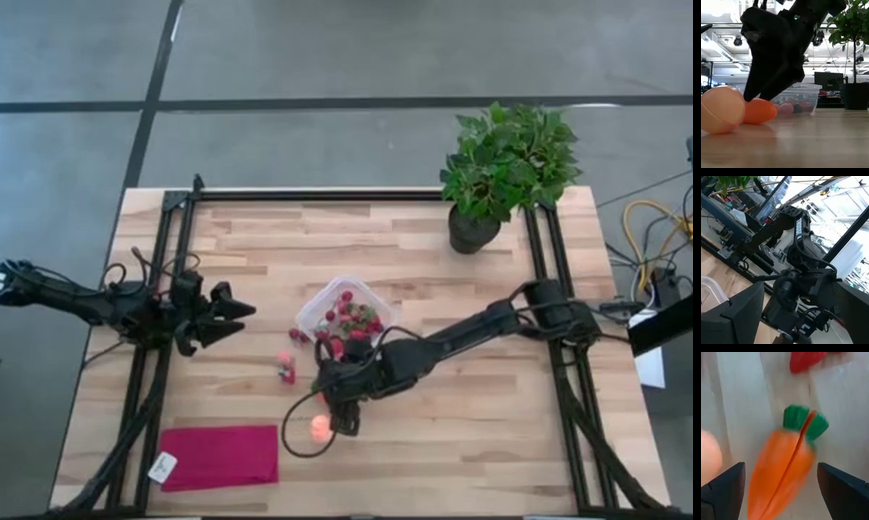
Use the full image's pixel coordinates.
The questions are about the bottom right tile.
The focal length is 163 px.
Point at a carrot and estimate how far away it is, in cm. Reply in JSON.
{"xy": [783, 469], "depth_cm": 11.3}
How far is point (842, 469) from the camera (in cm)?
14.1
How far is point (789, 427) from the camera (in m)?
0.129
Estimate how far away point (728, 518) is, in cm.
7.3
